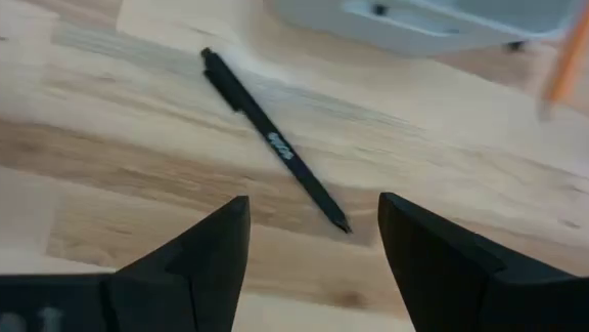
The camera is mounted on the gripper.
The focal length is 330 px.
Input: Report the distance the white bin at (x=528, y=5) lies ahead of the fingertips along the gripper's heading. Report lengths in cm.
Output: approx. 8.2 cm
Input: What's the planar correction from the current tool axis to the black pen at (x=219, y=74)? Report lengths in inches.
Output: left by 1.8 in; up by 1.3 in
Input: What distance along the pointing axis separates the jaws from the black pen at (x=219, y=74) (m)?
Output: approx. 0.096 m
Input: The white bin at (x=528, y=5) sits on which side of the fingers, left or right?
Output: right
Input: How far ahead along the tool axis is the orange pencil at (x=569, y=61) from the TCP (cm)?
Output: approx. 15.4 cm
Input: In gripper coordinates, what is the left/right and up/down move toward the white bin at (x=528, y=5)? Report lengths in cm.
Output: right by 11.2 cm; up by 6.8 cm
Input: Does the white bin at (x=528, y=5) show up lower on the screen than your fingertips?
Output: no
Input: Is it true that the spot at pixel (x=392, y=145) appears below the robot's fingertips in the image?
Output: no
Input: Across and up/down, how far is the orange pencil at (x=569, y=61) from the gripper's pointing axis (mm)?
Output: right by 200 mm; up by 34 mm
